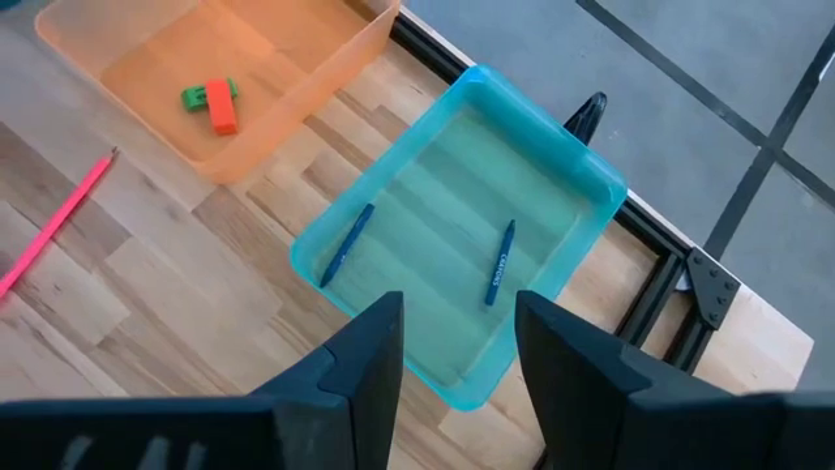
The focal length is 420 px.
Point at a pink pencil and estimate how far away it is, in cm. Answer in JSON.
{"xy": [24, 261], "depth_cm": 33.7}
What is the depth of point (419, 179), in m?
0.423
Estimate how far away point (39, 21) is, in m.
0.328
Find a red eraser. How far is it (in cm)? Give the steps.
Location: (218, 93)
Endpoints: (215, 79), (226, 133)
Size in the image = sqrt((226 - 215)^2 + (133 - 79)^2) = 55 px
Actual size: about 5.2 cm
Depth = focal length * actual size / size in the image = 420 * 5.2 / 55 = 39.7 cm
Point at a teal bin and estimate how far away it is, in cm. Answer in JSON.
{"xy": [485, 167], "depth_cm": 44.0}
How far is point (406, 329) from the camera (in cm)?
38.3
